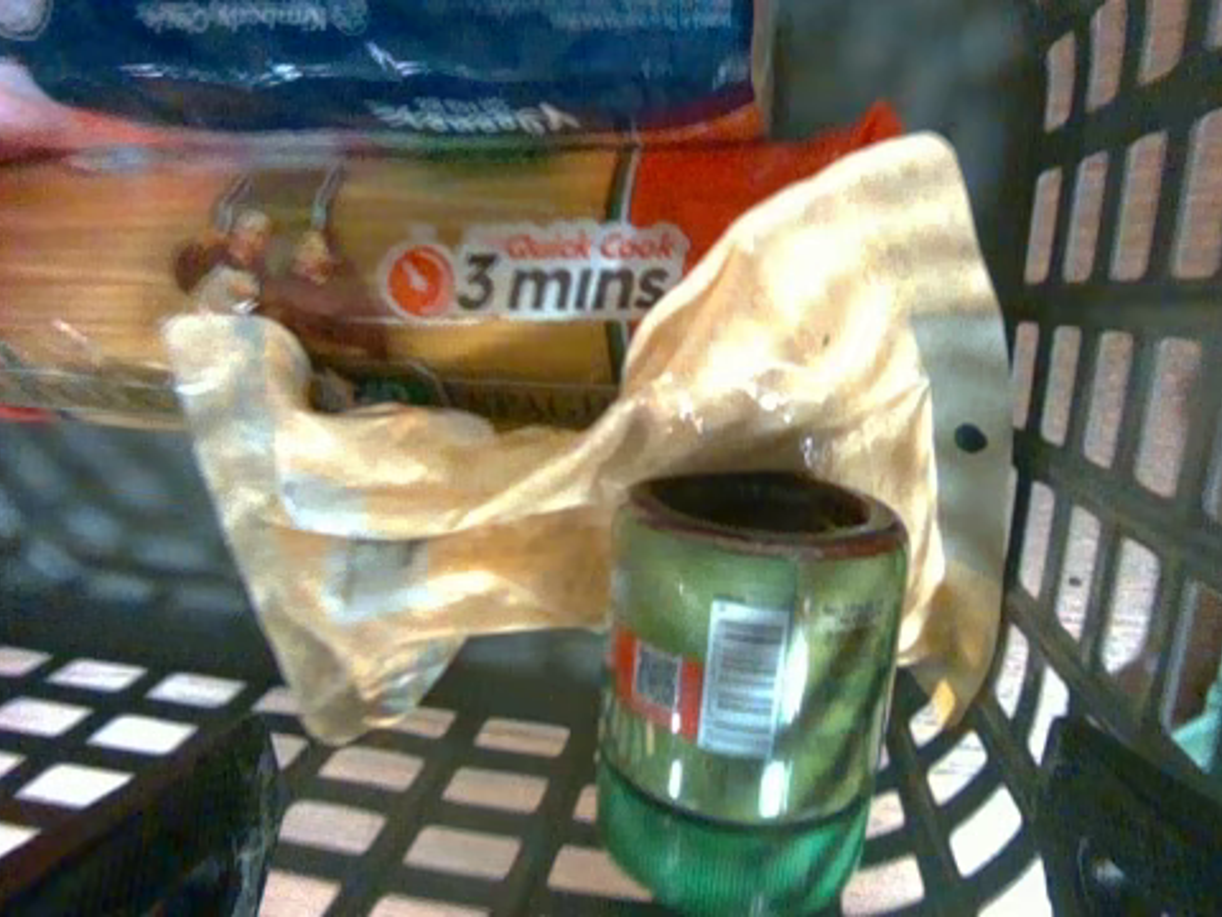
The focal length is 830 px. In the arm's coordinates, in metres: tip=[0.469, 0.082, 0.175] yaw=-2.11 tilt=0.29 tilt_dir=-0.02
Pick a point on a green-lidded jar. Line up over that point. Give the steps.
Green-lidded jar: pixel (759, 556)
Going straight down, the gripper lands at: (718, 574)
Gap right in the picture ~ 0.008 m
Gap up in the picture ~ 0.002 m
Picture right, in the arm's axes = (cos(yaw), sin(yaw)) = (cos(-2.11), sin(-2.11)) = (-0.513, -0.858)
Picture up, in the arm's axes = (-sin(yaw), cos(yaw)) = (0.858, -0.513)
Move = gap right * picture right + gap up * picture up = 0.008 * (-0.513, -0.858) + 0.002 * (0.858, -0.513) = (-0.002, -0.008) m
Goal = tip + move = (0.469, 0.082) + (-0.002, -0.008) = (0.467, 0.074) m
Distance to move = sqrt((-0.002)**2 + (-0.008)**2) = 0.008 m
Lined up already (within 0.02 m)? 0.008 < 0.02, so yes
